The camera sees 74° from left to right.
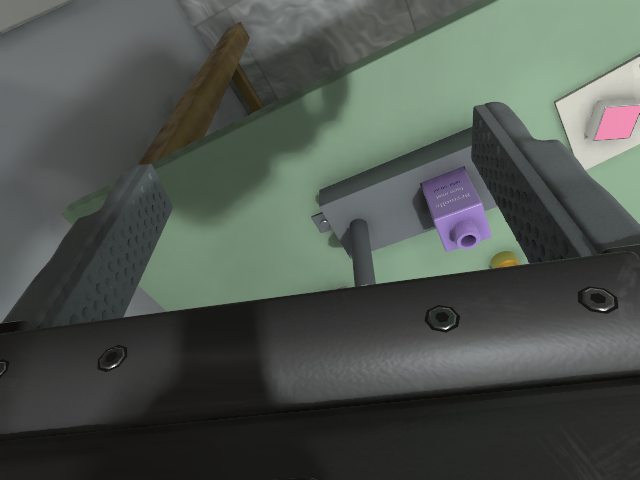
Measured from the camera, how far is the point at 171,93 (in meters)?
0.844

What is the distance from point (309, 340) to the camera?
2.41 inches

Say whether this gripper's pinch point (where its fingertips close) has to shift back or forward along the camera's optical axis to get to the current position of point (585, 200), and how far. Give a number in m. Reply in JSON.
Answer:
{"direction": "back", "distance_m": 0.059}

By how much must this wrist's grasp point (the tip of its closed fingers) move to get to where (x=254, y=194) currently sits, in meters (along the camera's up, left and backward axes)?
(0.018, 0.063, -0.281)

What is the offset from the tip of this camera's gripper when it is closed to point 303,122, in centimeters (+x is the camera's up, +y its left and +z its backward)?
(7.8, 1.2, -23.2)

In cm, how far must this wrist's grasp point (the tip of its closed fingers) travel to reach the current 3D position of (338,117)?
24.4

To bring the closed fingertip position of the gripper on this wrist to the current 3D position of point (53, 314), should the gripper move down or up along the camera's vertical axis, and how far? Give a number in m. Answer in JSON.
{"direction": "down", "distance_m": 0.045}

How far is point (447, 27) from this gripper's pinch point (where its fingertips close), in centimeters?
25.0

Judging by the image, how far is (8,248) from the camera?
1.397 feet

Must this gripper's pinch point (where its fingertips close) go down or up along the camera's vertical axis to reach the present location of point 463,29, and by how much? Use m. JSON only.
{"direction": "up", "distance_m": 0.137}

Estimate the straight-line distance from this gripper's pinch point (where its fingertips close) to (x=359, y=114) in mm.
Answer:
245

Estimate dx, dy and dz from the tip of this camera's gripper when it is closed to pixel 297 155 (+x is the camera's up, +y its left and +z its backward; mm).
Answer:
(52, 18, -253)

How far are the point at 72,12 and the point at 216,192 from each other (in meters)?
0.461

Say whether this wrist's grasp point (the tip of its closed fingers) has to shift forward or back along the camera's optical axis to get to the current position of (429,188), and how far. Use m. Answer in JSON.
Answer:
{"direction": "forward", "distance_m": 0.227}

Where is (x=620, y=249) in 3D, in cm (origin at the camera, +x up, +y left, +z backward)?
(-0.2, -5.5, -7.8)

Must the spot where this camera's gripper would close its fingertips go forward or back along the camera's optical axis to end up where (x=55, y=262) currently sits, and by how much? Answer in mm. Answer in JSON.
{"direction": "back", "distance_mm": 38}

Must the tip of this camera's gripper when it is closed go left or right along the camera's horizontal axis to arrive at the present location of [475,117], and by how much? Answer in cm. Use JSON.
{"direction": "right", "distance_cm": 5.3}

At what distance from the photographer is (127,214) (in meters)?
0.131

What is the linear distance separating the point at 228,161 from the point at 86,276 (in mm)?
312

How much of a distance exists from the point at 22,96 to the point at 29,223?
16.7 cm
